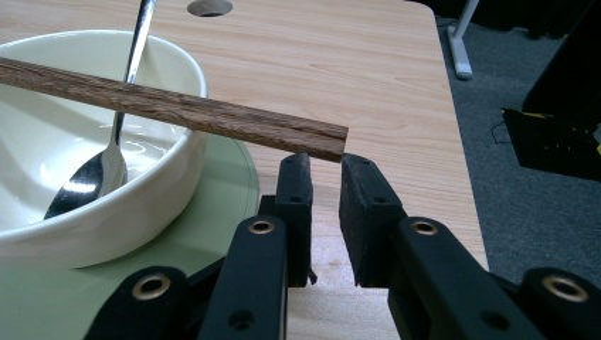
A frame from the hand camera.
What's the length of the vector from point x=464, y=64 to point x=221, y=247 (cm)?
about 162.8 cm
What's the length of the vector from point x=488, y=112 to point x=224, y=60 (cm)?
about 134.8 cm
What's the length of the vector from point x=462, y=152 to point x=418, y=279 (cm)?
about 17.9 cm
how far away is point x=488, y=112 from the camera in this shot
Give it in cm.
about 129.7 cm
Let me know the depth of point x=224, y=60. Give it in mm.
about 273 mm
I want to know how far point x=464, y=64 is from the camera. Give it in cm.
about 145.5 cm
